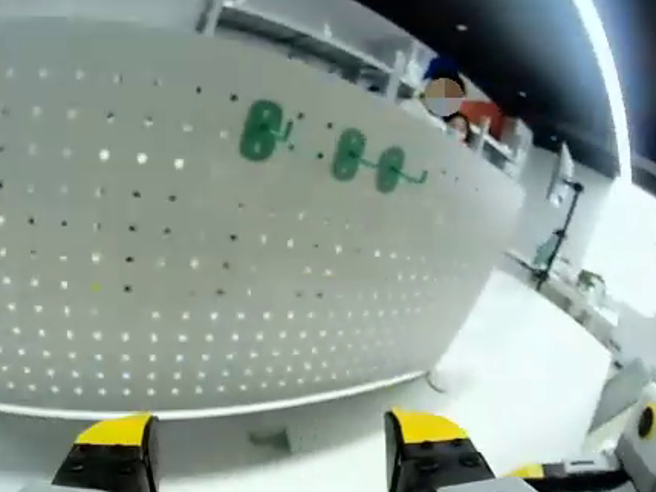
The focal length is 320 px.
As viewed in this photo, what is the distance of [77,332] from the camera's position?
0.20m

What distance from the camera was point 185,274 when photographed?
23.4 centimetres

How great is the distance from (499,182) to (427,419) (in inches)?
15.49

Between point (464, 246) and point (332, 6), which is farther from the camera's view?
point (332, 6)

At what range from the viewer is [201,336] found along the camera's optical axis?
0.27m

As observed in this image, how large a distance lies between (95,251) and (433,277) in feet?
1.24

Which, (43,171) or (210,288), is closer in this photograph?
(43,171)

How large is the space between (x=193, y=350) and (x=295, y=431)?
17.7 cm

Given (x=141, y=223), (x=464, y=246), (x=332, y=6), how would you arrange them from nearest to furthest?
(x=141, y=223)
(x=464, y=246)
(x=332, y=6)

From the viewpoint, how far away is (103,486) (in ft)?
0.16

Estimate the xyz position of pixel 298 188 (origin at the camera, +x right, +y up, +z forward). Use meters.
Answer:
(-0.022, 0.045, 0.252)

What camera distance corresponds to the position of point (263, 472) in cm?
28.1

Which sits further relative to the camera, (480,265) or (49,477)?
(480,265)

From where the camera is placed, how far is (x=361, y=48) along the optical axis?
2.77m

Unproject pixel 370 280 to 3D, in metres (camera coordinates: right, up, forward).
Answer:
(0.046, -0.036, 0.345)

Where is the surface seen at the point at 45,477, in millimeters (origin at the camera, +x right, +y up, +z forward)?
(-250, -217, 153)

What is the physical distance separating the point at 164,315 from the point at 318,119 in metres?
0.20

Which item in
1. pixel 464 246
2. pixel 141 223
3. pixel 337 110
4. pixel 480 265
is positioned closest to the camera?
pixel 141 223

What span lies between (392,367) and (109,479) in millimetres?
468

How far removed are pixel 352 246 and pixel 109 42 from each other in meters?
0.26

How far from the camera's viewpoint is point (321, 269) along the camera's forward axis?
0.994 feet

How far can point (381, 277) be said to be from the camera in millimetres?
353

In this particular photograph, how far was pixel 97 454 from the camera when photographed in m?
0.06
